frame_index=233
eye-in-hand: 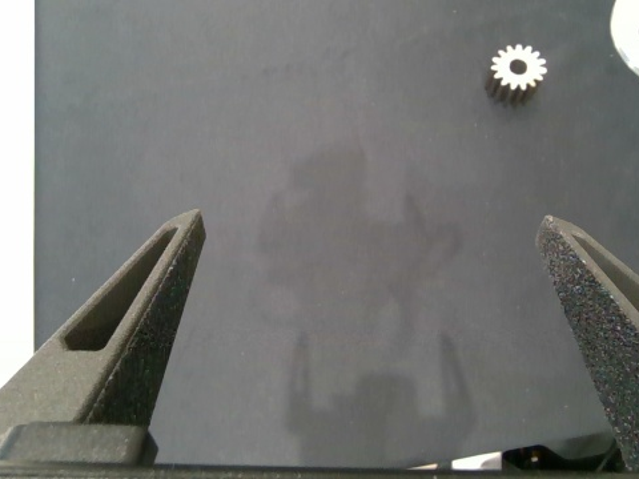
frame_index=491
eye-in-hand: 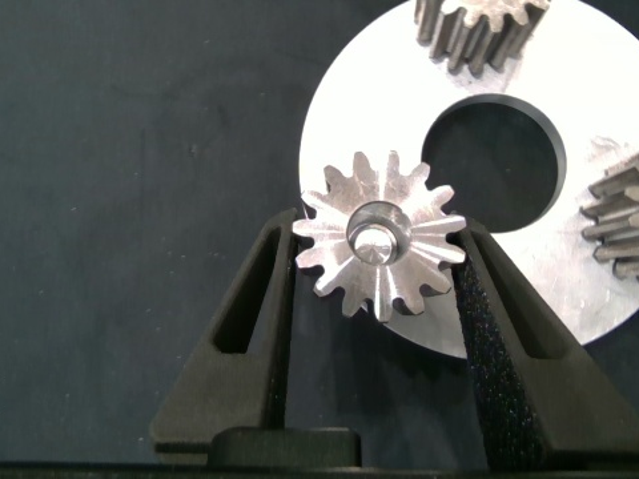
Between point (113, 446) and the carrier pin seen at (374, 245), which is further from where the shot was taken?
point (113, 446)
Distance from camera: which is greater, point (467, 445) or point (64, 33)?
point (64, 33)
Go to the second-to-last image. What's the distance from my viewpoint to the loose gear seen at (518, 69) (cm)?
35.2 cm
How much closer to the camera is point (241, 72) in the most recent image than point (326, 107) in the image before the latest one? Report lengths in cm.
21.6 cm
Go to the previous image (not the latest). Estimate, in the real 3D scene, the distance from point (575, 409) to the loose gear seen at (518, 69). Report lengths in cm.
27.0 cm
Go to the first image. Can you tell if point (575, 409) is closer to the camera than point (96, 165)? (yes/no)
yes
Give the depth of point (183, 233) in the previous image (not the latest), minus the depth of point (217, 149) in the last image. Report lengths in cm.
-6.0 cm
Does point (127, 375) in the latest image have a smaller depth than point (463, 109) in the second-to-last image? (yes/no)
yes
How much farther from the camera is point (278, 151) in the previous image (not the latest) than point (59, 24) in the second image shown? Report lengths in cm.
20.1 cm
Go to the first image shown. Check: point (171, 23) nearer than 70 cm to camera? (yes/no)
yes
